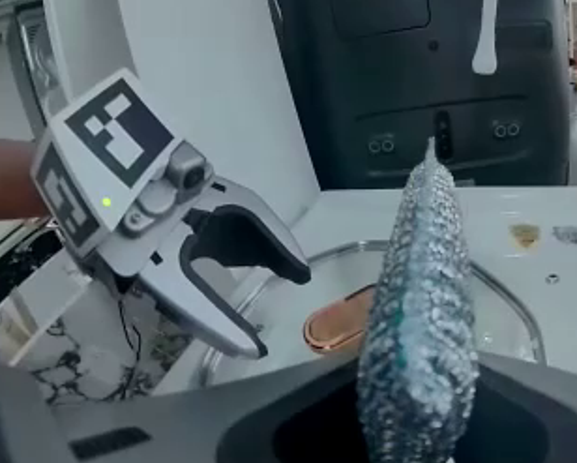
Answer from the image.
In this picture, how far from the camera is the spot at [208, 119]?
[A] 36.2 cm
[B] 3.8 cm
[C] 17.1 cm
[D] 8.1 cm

A

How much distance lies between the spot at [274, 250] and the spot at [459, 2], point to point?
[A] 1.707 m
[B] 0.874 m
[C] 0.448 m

C

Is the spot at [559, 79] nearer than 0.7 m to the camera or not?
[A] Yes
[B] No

A

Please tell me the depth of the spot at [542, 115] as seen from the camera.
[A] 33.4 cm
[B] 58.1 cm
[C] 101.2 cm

A

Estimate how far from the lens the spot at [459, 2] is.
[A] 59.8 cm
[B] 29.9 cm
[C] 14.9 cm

B

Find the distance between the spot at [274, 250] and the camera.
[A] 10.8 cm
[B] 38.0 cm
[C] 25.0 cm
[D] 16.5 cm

C

